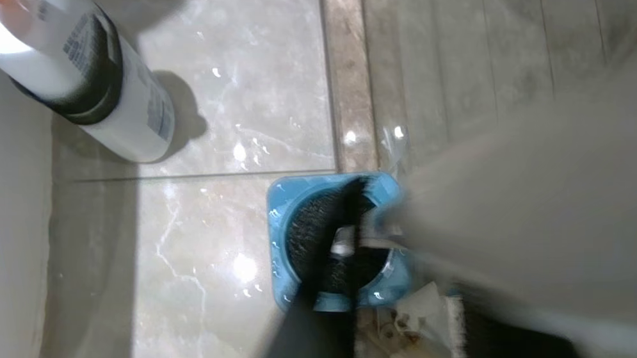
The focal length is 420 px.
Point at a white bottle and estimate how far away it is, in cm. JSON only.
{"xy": [79, 72], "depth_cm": 28.0}
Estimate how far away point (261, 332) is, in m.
0.458
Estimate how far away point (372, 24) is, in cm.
47.2
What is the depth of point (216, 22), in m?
0.497
